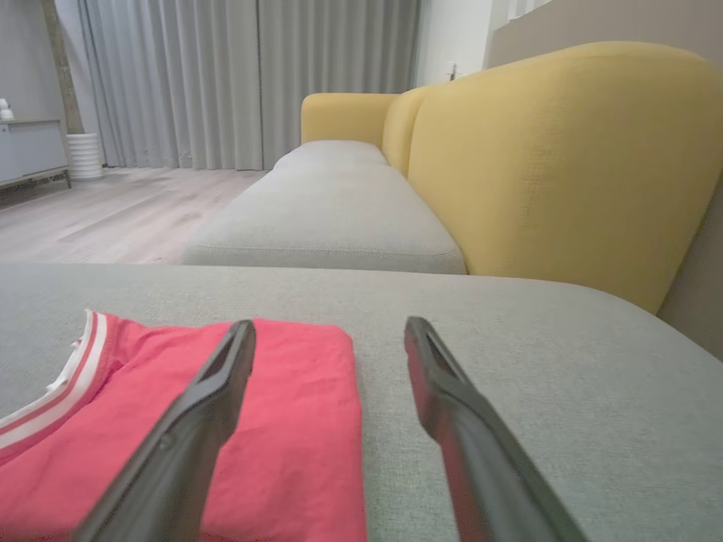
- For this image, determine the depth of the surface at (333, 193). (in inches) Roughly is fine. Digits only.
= 39
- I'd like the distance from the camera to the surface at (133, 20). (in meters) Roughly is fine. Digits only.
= 3.24
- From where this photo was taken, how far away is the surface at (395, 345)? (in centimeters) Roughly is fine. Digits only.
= 32
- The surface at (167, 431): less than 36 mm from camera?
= No
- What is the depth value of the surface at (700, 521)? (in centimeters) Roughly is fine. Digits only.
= 20
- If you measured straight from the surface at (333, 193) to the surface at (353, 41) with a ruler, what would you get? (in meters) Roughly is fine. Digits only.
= 3.09
